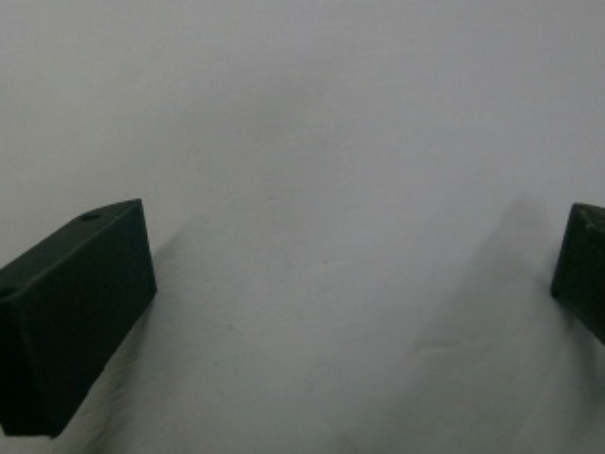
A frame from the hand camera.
What's the straight distance from the spot at pixel (x=146, y=364) over to the spot at pixel (x=477, y=367)? Report lengths in millimeters. Answer in JSON.
Answer:
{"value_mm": 72}
What's the straight distance from the spot at pixel (x=172, y=99) over to the spot at pixel (x=61, y=261)? Report lengths in millimeters. Answer in JSON.
Answer:
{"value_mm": 71}
What's the straight distance from the spot at pixel (x=144, y=271) over to the spot at pixel (x=500, y=314)? Report lengths in millimeters. Answer in JSON.
Answer:
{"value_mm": 79}
Range to the spot at pixel (x=61, y=261)? Report lengths in millimeters. Answer in JSON.
Answer:
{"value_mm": 64}
Along the viewing direction, how far away is the spot at pixel (x=477, y=367)? Report lengths in millimeters. Answer in JSON.
Answer:
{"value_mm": 88}
